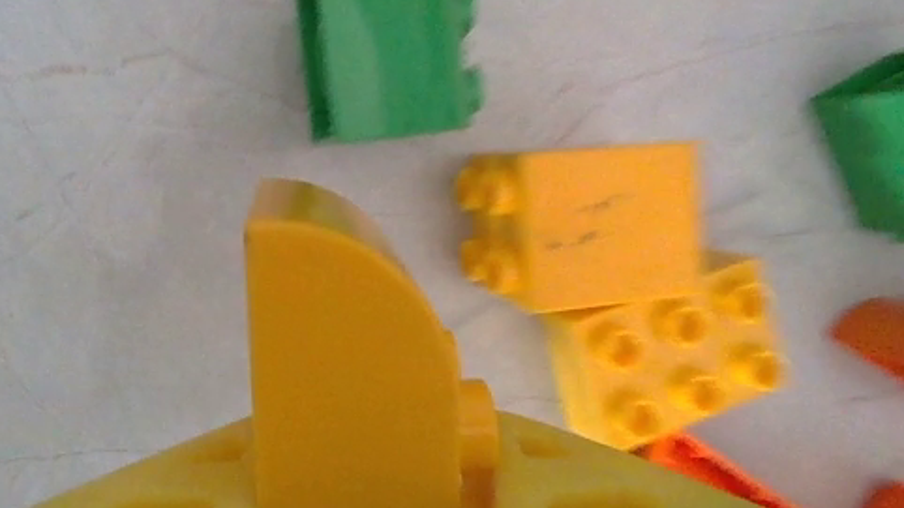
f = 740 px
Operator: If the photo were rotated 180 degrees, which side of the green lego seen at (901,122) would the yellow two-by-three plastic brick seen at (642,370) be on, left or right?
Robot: right
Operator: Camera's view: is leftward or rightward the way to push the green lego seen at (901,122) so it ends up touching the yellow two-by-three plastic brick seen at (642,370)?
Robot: leftward
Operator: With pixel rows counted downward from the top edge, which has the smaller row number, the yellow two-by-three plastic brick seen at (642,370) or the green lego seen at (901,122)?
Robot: the green lego
